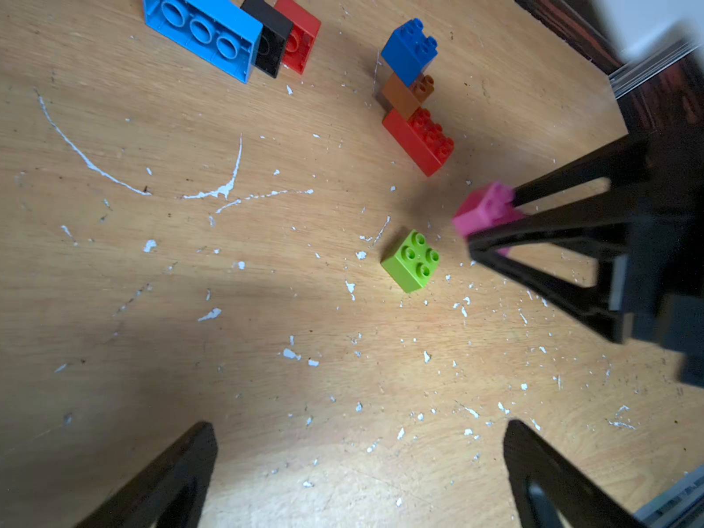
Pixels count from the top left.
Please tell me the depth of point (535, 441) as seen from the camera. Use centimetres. About 8.1 centimetres from the camera.
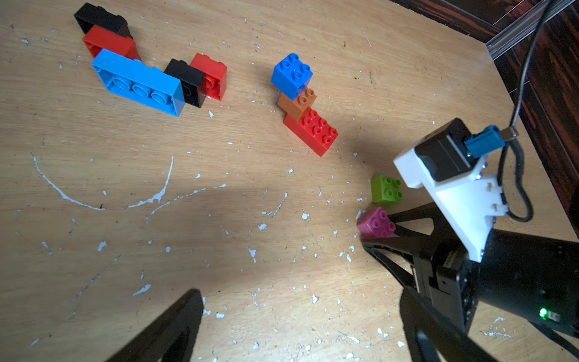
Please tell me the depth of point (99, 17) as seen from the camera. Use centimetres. About 18.4 centimetres from the camera.
